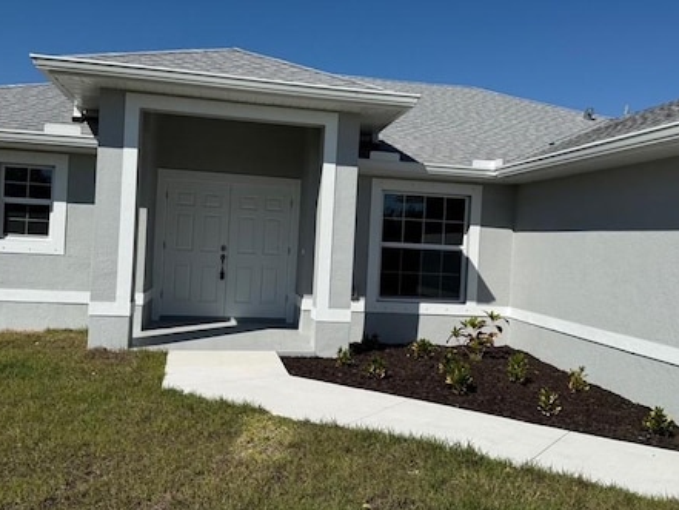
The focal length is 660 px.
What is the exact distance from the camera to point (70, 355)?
868 centimetres

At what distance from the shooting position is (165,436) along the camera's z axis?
5.65 m

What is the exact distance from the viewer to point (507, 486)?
487 cm

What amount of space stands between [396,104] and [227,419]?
4742 millimetres

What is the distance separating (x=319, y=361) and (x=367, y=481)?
164 inches

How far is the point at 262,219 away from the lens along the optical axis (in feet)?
40.0

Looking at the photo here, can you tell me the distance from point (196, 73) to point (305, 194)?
11.9ft

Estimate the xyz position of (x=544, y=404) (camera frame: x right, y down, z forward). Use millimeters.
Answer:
(2280, 1661, 7264)

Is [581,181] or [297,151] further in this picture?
[297,151]

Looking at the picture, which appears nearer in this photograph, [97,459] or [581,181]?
[97,459]

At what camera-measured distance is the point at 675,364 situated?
7.02 meters

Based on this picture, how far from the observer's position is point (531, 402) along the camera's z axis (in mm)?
7595

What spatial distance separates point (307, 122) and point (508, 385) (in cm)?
440

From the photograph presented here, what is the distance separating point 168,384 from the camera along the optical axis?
7329 millimetres

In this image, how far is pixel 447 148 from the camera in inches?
457

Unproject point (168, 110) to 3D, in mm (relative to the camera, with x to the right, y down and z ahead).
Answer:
(-2237, -1902, 8760)

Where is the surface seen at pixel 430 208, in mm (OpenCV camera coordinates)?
(1566, -796, 11276)

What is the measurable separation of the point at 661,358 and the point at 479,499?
3.77 m

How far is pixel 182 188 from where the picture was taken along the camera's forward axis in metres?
11.9

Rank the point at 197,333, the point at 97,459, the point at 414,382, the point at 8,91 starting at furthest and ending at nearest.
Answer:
the point at 8,91 > the point at 197,333 > the point at 414,382 > the point at 97,459

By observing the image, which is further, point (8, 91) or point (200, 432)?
point (8, 91)

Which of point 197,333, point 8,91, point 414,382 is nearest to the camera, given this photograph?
point 414,382

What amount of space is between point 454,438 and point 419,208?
5.77 m
